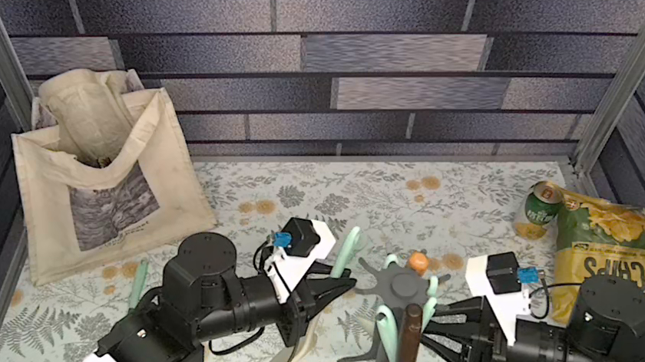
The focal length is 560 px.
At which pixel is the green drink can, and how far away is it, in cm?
(545, 198), 102.2 cm
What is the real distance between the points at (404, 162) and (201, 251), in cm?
78.8
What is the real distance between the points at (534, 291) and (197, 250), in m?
0.336
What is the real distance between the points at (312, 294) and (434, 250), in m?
0.550
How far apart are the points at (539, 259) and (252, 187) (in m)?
0.591
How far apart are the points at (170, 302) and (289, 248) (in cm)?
12.8
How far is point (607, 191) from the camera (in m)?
1.198
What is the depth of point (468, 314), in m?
0.605
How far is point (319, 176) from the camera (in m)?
1.212
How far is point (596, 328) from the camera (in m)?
0.507
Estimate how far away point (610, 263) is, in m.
0.976
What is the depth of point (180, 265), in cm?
52.2
